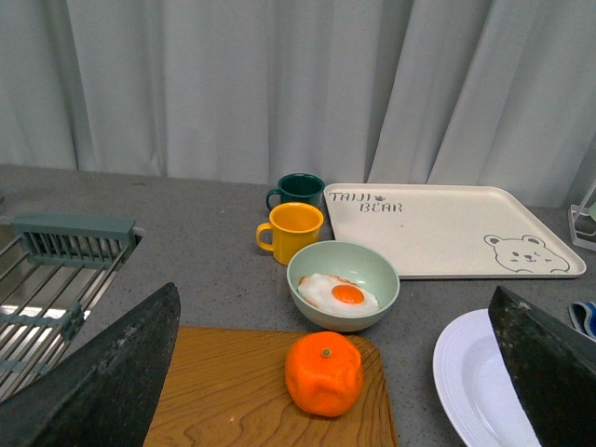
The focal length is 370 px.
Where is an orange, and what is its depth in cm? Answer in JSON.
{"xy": [323, 362], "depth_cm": 33.3}
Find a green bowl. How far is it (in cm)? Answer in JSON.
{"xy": [350, 261], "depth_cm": 51.0}
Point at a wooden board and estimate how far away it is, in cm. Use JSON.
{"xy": [224, 395], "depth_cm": 36.3}
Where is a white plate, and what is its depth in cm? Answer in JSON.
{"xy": [472, 382], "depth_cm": 38.7}
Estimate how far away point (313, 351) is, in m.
0.343
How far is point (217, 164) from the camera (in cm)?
75.0
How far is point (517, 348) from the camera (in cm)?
8.8
